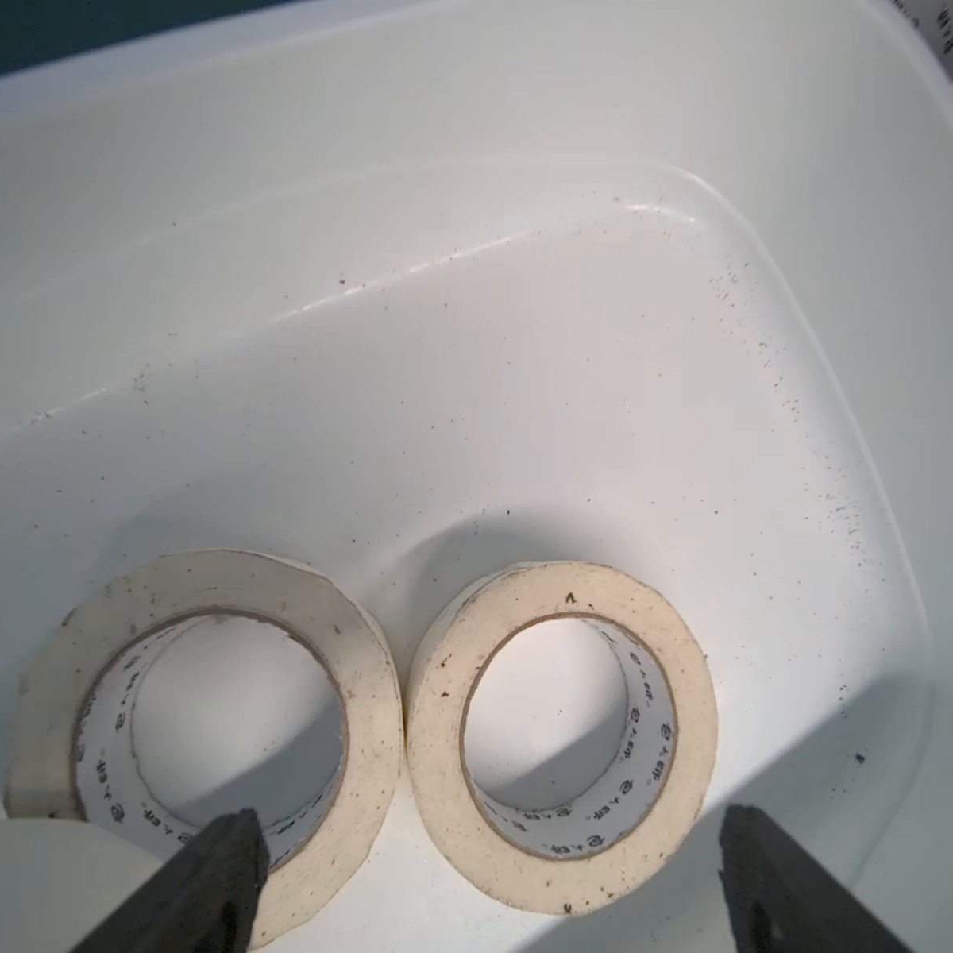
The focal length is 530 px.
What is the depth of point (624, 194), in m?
0.24
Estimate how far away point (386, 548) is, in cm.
21.0
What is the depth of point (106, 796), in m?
0.16
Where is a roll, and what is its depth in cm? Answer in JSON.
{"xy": [560, 858], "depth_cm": 18.3}
